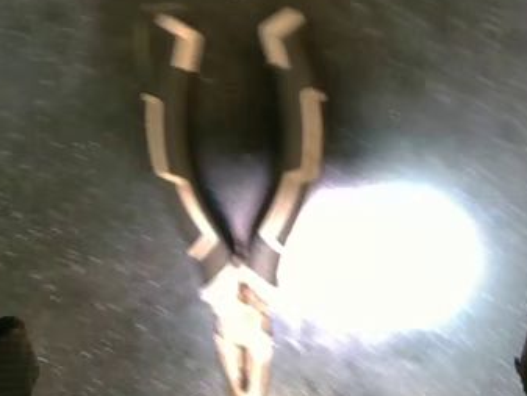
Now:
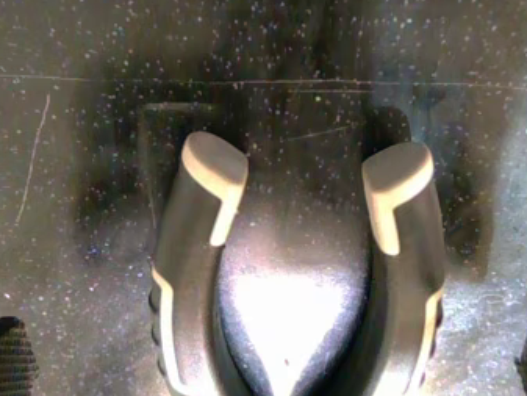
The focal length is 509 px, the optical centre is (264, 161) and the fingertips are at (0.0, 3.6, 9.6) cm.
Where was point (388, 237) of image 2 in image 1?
[280, 56]
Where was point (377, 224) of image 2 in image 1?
[274, 51]
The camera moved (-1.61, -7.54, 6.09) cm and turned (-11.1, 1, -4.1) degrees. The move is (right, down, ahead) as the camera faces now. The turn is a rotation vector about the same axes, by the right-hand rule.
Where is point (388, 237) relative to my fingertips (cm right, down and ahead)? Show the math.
Same point in image 1: (280, 56)
Lens distortion: small
With the camera's turn undone = (280, 56) rotated by (11.1, -1, 4.1) degrees = (283, -51)
Parallax in y = -51 − 237 = -288 px
Pixels from centre = -51 − 161 = -212 px
Depth = (focal length × move down − pixels from centre × move ahead) / parallax = (509 × (-7.54) − (-212) × 6.09) / (-288) = (-3837.86 − (-1291.08)) / (-288) = -2546.78 / (-288) = 8.8 cm
Right of the camera = (x − centre x) × depth / focal length = (388 − 264) × 8.8 / 509 = 2.1 cm
Down from the camera = (y − centre y) × depth / focal length = (237 − 161) × 8.8 / 509 = 1.3 cm
Offset = (right, down, depth) − fingertips = (2.1, 1.3, 8.8) − (0.0, 3.6, 9.6) = (2.1, -2.3, -0.8) cm
Would the fingertips close on that exact spot? no
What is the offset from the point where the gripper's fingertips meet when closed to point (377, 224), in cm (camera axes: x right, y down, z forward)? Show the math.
Same point in image 1: (274, 51)
Lens distortion: small
With the camera's turn undone = (274, 51) rotated by (11.1, -1, 4.1) degrees = (277, -57)
Parallax in y = -57 − 224 = -281 px
Pixels from centre = -57 − 161 = -218 px
Depth = (focal length × move down − pixels from centre × move ahead) / parallax = (509 × (-7.54) − (-218) × 6.09) / (-281) = (-3837.86 − (-1327.62)) / (-281) = -2510.24 / (-281) = 8.9 cm
Right of the camera = (x − centre x) × depth / focal length = (377 − 264) × 8.9 / 509 = 2.0 cm
Down from the camera = (y − centre y) × depth / focal length = (224 − 161) × 8.9 / 509 = 1.1 cm
Offset = (right, down, depth) − fingertips = (2.0, 1.1, 8.9) − (0.0, 3.6, 9.6) = (2.0, -2.5, -0.7) cm
Would the fingertips close on that exact spot? no
